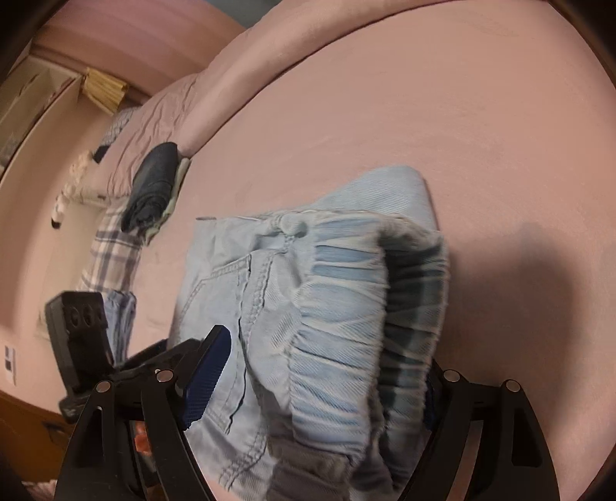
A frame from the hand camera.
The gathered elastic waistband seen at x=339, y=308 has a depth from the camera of 7.0 centimetres.
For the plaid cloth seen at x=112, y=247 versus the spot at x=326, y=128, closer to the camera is the spot at x=326, y=128.
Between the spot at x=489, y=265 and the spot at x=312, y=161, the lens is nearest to the spot at x=489, y=265.
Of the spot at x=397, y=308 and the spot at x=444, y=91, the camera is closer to the spot at x=397, y=308.
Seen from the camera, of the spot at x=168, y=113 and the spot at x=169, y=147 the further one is the spot at x=168, y=113.
